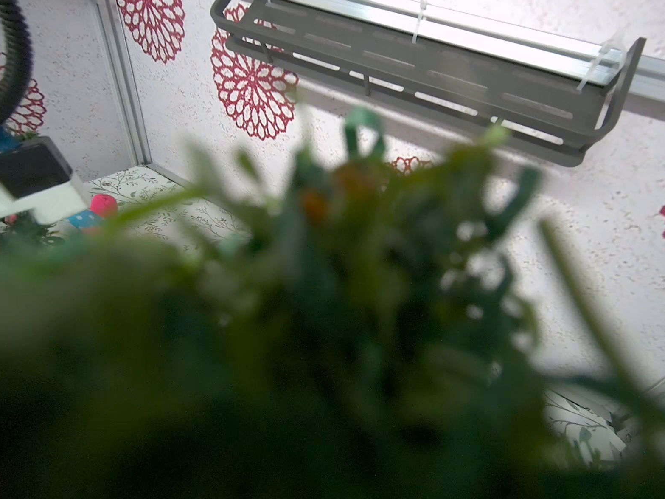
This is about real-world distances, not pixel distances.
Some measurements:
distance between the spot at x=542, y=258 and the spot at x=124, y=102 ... 0.964 m
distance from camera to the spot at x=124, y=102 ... 0.730 m
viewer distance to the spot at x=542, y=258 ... 0.428 m
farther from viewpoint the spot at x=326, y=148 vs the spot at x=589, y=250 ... the spot at x=326, y=148
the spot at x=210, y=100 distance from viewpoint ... 0.621 m
